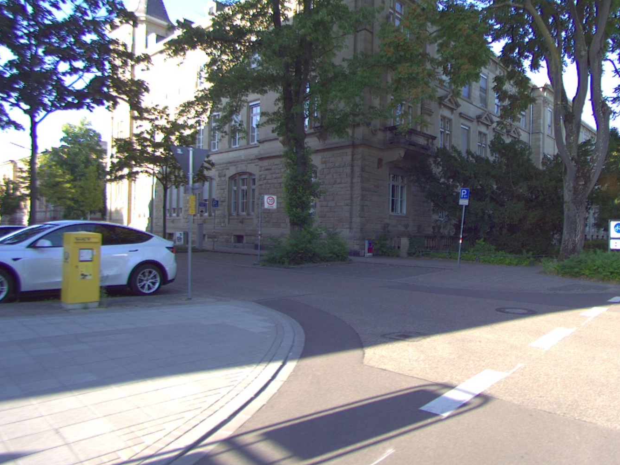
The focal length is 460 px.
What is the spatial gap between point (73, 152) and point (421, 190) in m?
50.6

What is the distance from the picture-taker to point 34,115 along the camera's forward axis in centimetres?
1372

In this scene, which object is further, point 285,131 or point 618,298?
point 285,131

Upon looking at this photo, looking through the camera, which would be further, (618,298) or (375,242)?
(375,242)

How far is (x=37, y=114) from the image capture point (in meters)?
14.3

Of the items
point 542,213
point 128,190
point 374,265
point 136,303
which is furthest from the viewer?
point 128,190

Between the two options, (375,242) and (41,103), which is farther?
(375,242)

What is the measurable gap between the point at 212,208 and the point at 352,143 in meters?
11.2

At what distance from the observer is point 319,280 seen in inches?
551

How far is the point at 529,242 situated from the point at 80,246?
2016 cm

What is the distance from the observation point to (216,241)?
35406 millimetres

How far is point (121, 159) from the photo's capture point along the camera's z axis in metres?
29.1

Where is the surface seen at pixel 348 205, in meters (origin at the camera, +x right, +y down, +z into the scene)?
(2.15, -1.45, 25.16)

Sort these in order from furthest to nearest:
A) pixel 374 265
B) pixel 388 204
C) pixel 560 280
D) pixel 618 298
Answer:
pixel 388 204 → pixel 374 265 → pixel 560 280 → pixel 618 298

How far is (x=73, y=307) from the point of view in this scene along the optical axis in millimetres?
8479

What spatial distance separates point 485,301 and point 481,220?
13.2m

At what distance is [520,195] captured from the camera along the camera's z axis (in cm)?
2158

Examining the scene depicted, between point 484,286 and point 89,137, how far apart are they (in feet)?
207

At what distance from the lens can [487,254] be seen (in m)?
21.4

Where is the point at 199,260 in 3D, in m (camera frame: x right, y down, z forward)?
(-5.17, 1.28, 22.59)

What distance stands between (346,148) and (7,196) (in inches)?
1939

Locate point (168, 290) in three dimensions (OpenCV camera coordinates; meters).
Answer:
(-3.43, 1.36, 11.78)

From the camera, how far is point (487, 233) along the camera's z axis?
2183cm
